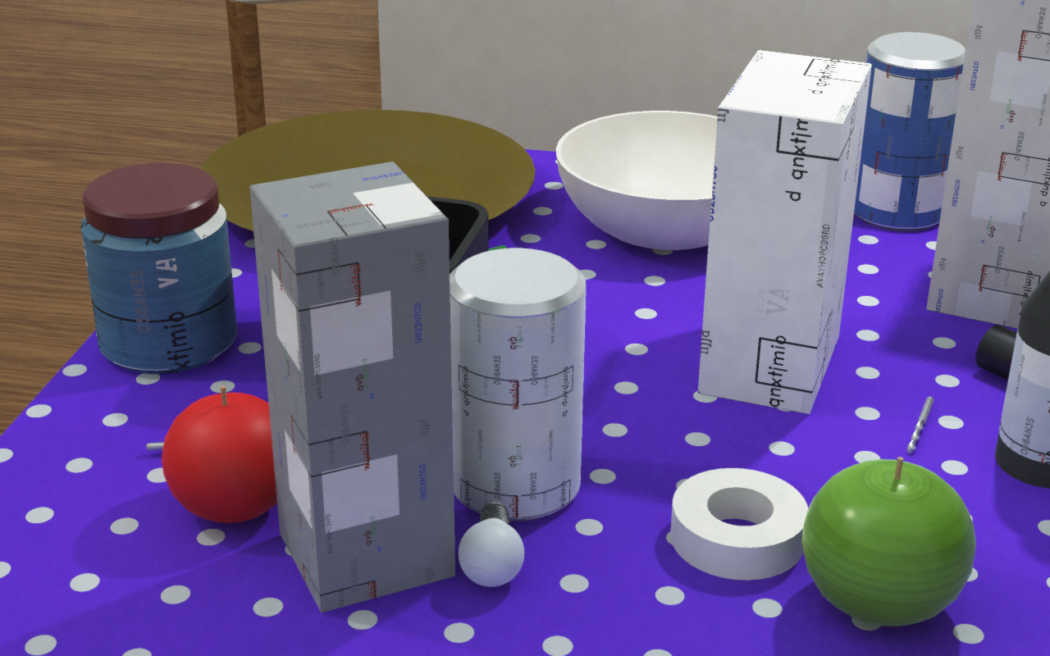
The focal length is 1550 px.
The camera's distance to the can seen at (x=908, y=129) is greater than its distance to the box seen at (x=781, y=227) by 212 millimeters.
From the lens, the spot at pixel (x=892, y=207) is about 1048 millimeters away.
Given the spot at pixel (x=342, y=519) and the spot at pixel (x=513, y=191), the farther one from the lens is the spot at pixel (x=513, y=191).
The picture puts the spot at pixel (x=566, y=449) at a depth of 755 millimeters.
The camera sees the spot at pixel (x=454, y=551) at a depth of 721 millimeters.
The distance from the camera to the spot at pixel (x=180, y=187) is 869 millimeters.
From the viewpoint of this photo, the spot at pixel (x=882, y=155) is 1036 millimeters away.
